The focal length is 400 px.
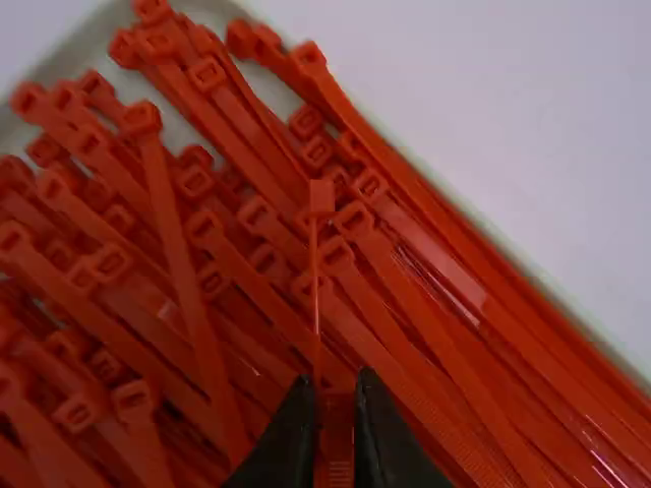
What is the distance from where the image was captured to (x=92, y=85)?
11.6cm

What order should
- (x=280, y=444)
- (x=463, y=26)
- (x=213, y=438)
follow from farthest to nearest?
(x=463, y=26), (x=213, y=438), (x=280, y=444)

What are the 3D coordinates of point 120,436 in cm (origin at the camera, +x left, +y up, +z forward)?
(5.2, -4.6, 9.6)

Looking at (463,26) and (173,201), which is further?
(463,26)

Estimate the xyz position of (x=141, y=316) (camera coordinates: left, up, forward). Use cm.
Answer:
(4.9, -1.8, 10.1)

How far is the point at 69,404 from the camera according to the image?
93 millimetres

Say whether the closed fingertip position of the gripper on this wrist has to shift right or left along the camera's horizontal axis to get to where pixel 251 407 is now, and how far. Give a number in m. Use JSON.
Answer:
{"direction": "left", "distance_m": 0.021}

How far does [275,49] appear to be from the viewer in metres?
0.112

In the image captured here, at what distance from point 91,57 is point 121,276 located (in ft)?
0.226

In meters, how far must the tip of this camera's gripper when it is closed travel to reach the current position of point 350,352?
0.011

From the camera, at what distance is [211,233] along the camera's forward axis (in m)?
0.103

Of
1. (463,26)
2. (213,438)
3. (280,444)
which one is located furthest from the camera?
(463,26)

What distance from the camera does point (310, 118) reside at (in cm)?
11.7

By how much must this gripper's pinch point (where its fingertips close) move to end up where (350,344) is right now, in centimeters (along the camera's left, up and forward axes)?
(-0.4, 1.0, 0.7)

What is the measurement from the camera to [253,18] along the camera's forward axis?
11.7 centimetres

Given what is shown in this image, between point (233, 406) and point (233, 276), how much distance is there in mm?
33

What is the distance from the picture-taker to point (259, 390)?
10.1cm

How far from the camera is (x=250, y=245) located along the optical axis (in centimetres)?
10.6

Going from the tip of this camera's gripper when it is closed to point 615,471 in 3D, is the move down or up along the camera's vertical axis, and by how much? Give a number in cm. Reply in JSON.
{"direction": "down", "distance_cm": 2.7}

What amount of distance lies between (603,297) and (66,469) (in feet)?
0.521

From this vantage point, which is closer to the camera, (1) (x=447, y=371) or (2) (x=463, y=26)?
(1) (x=447, y=371)

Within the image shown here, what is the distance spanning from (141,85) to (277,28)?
0.153ft

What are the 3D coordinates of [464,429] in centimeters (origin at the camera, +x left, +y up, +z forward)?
(-3.4, -4.8, 10.4)

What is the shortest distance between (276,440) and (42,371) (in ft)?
0.237

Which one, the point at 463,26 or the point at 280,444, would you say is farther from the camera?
the point at 463,26

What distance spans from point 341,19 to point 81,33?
7.9cm

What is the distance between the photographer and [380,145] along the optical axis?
4.43 inches
